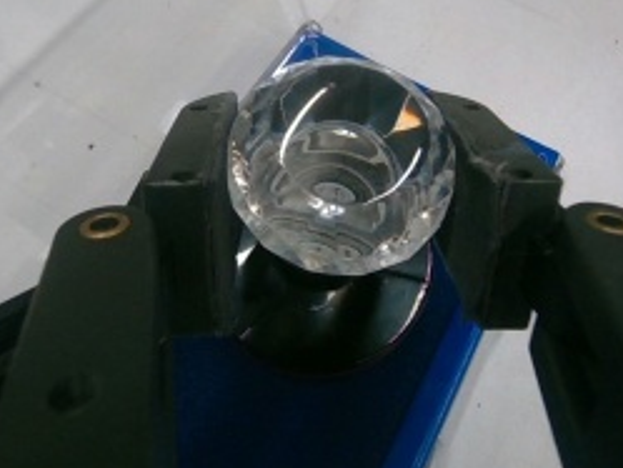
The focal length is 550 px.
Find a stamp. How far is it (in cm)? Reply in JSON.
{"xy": [341, 166], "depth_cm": 8.4}
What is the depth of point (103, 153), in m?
0.161
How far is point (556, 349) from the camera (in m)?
0.072
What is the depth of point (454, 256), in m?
0.091
